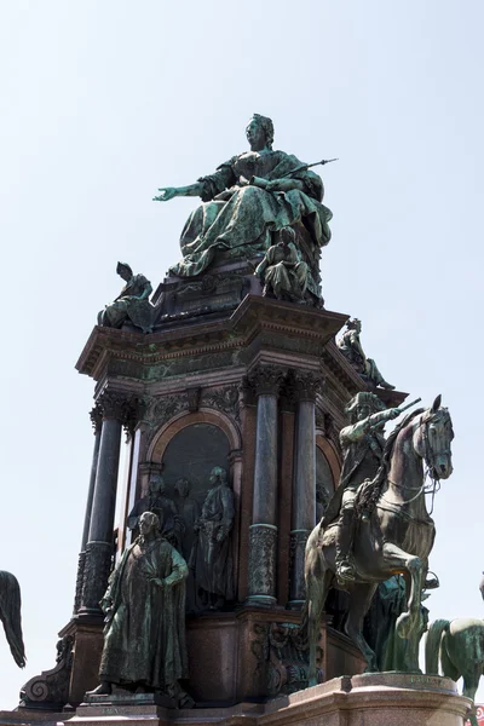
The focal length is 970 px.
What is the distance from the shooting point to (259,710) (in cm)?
1342

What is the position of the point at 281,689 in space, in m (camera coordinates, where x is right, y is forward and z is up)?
(0.56, 13.77, -4.64)

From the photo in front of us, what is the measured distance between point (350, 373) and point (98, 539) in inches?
218

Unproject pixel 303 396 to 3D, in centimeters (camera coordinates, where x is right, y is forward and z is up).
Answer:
(101, 1606, -55)

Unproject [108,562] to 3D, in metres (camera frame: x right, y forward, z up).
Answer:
(-2.22, 16.08, -3.31)

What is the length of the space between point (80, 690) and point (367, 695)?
237 inches

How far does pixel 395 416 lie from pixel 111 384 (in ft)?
20.6

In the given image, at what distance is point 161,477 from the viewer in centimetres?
1658

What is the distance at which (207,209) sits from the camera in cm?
1939

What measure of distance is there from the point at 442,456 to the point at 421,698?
2.74 metres

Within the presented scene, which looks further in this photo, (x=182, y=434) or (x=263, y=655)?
(x=182, y=434)

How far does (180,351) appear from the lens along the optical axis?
17375mm

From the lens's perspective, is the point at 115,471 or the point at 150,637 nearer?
the point at 150,637

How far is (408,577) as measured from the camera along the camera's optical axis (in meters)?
11.4

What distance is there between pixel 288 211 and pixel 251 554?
7.33 metres

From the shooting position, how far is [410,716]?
1050 cm

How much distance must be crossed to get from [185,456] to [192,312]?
108 inches

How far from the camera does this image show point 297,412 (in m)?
16.1

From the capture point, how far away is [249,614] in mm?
14320

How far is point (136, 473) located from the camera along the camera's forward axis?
1683 cm

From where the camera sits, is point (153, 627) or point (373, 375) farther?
point (373, 375)
